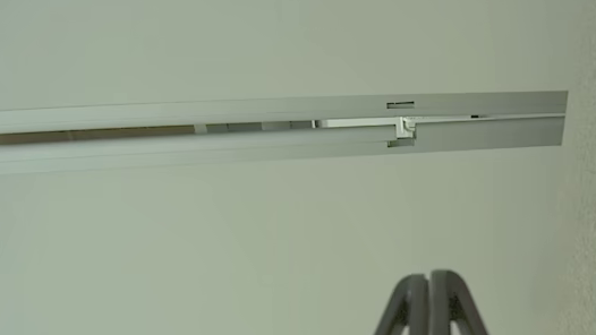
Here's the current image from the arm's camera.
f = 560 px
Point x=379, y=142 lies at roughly 740 millimeters from the camera.
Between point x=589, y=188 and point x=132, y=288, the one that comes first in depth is point x=589, y=188.
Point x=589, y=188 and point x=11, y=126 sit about 698 millimeters from each other.
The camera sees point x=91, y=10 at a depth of 719 millimeters.
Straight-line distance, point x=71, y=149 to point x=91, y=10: 178 millimeters.
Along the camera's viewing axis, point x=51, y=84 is 764 millimeters out.
